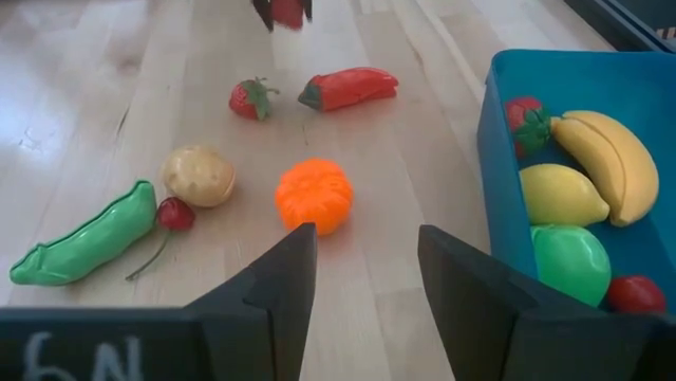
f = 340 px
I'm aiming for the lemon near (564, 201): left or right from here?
right

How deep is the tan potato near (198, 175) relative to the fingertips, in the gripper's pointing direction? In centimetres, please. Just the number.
12.5

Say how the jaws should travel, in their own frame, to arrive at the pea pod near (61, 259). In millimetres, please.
left by 182, down by 60, forward by 85

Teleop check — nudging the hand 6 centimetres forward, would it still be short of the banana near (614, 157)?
Yep.

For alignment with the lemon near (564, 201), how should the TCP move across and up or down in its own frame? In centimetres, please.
right by 12.4, down by 2.2

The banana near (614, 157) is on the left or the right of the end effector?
right

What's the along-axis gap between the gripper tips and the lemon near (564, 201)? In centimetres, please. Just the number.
8.9

